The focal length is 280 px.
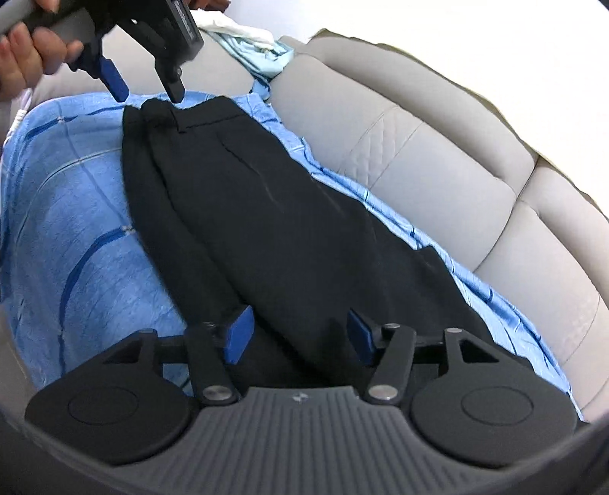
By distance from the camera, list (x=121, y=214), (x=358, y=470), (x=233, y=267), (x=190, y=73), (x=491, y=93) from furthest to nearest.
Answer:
(x=491, y=93) → (x=190, y=73) → (x=121, y=214) → (x=233, y=267) → (x=358, y=470)

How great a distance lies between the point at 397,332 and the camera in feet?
0.29

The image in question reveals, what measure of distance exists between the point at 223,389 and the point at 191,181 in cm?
16.9

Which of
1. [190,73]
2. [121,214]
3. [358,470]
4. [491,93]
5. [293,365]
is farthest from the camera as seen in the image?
[491,93]

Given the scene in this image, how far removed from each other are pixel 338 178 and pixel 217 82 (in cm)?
33.3

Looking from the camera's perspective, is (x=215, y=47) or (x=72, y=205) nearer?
(x=72, y=205)

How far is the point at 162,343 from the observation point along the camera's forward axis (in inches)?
3.19

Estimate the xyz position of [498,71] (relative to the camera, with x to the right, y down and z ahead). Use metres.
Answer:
(0.520, -0.449, 0.513)

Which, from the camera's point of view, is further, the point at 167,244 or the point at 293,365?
the point at 167,244

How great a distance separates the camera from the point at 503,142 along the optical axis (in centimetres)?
51.9

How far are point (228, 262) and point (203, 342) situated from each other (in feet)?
0.25

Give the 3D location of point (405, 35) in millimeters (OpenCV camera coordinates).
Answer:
(283, -559, 588)

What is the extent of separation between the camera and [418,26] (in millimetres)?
585

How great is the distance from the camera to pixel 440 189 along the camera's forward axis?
54.0cm

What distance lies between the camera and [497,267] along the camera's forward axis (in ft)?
1.70

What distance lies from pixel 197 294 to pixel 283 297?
4.6 cm

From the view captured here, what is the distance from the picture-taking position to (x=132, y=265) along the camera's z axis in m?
0.15

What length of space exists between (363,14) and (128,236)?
983 mm

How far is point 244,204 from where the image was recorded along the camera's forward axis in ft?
0.60

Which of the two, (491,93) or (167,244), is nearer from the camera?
(167,244)

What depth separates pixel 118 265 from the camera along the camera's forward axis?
0.471ft

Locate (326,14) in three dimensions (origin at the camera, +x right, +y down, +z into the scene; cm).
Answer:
(9.8, -92.3, 88.5)

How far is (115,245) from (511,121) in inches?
30.74
